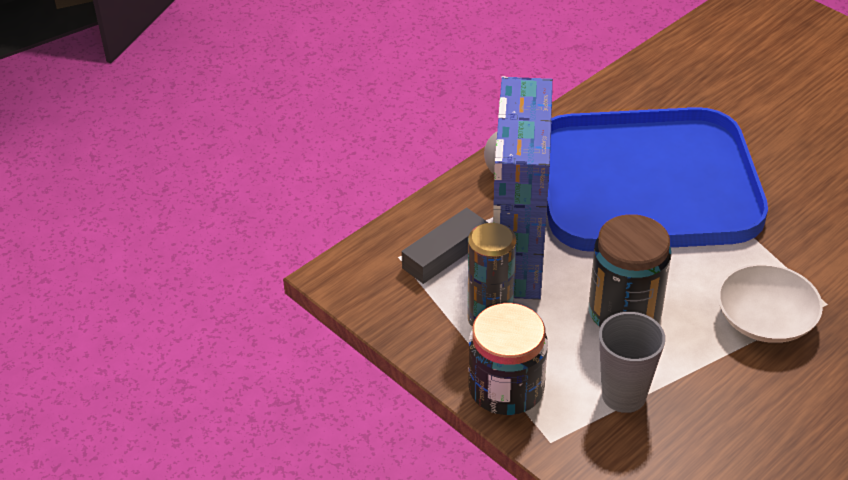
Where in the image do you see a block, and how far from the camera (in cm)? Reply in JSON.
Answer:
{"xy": [440, 246], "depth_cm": 162.9}

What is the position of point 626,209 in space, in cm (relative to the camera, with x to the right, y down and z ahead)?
(25.6, -3.9, 171.0)

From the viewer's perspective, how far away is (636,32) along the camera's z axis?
336.2 cm

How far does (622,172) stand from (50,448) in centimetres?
126.1

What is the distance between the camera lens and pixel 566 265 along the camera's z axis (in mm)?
1644

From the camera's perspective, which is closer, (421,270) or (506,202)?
(506,202)

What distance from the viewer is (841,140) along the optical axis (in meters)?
1.81

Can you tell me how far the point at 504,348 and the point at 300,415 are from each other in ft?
3.79

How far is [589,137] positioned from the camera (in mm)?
1813

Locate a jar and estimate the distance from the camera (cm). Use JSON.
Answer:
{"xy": [629, 268], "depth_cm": 148.1}

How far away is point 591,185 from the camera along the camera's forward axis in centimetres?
174.3

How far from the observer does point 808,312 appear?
1.56 meters

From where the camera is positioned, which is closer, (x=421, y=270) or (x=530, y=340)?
(x=530, y=340)

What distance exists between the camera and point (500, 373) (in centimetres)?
142.6

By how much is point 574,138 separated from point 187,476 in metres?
1.03

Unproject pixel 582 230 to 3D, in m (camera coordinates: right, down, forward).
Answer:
(0.197, -0.012, 1.683)

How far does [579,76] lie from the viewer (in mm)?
3236

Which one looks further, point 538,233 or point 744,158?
point 744,158

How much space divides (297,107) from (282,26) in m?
0.33
